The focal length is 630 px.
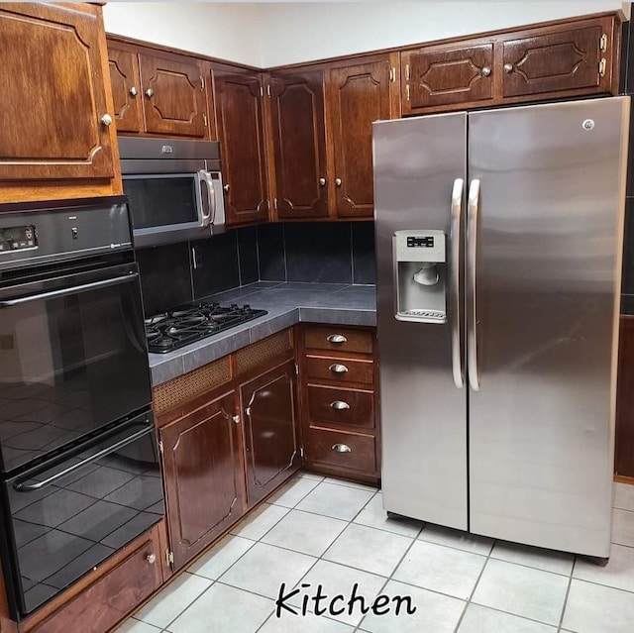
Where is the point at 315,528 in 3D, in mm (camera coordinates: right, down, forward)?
(-7, 957, 2838)

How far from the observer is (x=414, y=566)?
254 centimetres

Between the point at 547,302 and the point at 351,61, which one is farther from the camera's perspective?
the point at 351,61

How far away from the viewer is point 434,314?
2564mm

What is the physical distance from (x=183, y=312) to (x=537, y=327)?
1.62 meters

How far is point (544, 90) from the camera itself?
272 centimetres

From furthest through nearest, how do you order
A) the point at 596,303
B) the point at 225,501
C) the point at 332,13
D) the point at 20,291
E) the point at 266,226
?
1. the point at 266,226
2. the point at 332,13
3. the point at 225,501
4. the point at 596,303
5. the point at 20,291

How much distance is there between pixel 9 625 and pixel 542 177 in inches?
87.6

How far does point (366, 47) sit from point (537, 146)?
49.6 inches

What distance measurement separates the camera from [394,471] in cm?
278

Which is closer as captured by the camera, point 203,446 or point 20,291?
point 20,291

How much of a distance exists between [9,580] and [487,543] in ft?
6.06

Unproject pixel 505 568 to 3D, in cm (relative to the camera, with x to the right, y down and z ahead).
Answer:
(75, 100, 250)

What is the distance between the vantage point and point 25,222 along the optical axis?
1.74 meters

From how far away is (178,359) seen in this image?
2.35 m

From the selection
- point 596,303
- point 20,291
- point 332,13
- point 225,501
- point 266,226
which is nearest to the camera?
point 20,291

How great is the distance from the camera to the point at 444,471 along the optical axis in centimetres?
266

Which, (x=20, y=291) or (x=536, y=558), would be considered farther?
(x=536, y=558)

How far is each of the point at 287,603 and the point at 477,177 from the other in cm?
174

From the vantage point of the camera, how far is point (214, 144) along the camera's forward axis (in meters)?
2.91

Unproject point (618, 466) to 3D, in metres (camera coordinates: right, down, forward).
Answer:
(1.50, 0.74, 3.12)

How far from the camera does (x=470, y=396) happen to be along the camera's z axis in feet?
8.32

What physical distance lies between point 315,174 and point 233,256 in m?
0.73
